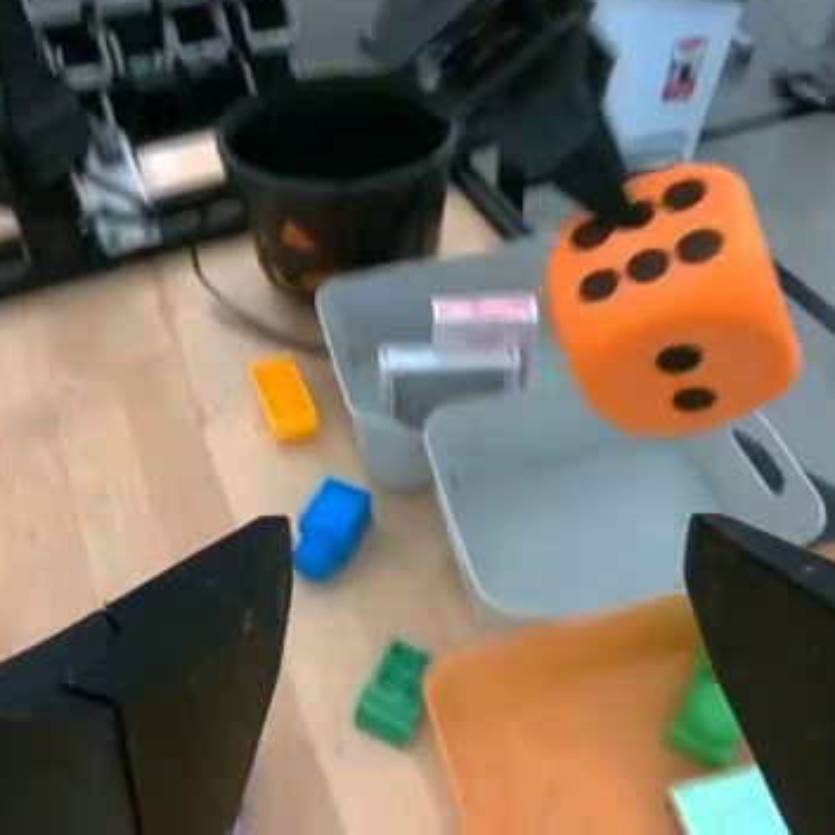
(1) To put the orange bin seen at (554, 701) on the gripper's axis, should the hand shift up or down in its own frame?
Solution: For pointing at the orange bin seen at (554, 701), the required vertical shift in the gripper's own frame is down.
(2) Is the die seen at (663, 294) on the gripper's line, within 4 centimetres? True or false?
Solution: false
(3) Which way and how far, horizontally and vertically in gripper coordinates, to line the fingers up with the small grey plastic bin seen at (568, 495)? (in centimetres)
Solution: Shift 9.2 centimetres to the right and 17.2 centimetres down.
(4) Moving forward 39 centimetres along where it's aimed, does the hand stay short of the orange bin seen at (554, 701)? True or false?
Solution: false
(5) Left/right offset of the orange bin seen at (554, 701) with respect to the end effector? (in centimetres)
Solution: 6.7 centimetres to the right, roughly.
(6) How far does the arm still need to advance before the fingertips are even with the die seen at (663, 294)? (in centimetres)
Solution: Around 18.2 centimetres to go.
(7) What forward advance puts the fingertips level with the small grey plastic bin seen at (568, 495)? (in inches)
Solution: 14.1 inches or so.
